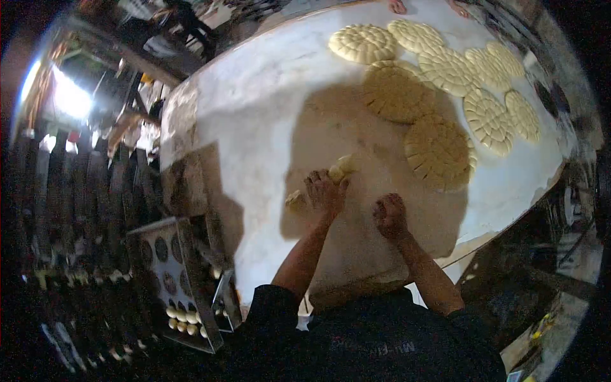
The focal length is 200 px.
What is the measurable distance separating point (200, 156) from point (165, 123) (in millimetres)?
427

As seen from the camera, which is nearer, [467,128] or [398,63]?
[467,128]

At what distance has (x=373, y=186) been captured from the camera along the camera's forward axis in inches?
19.82

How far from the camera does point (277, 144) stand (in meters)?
0.610

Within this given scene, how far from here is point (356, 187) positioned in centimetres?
51.4

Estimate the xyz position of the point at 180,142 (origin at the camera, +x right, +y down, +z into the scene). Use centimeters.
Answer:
(-58.6, -23.5, 72.3)

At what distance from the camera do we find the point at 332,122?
56.7cm

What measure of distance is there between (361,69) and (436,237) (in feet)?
1.932

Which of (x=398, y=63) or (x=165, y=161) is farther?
(x=165, y=161)

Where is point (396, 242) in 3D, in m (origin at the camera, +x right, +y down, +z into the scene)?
(0.234, 0.128, 0.481)

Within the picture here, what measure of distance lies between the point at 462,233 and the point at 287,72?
814 mm

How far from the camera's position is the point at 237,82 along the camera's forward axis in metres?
0.693

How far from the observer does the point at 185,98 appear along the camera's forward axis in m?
0.778

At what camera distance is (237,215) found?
61.1 cm

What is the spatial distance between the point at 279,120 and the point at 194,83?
2.116ft

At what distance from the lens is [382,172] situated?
1.656ft

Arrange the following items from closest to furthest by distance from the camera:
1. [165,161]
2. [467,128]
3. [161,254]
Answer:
[467,128] < [161,254] < [165,161]

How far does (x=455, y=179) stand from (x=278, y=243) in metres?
0.562

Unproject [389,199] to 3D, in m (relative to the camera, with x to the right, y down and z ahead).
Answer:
(0.213, 0.012, 0.490)

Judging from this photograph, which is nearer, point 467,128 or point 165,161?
point 467,128

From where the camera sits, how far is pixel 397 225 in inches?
19.03

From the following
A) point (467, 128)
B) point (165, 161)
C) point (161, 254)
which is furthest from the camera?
point (165, 161)

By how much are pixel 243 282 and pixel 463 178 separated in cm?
76.2
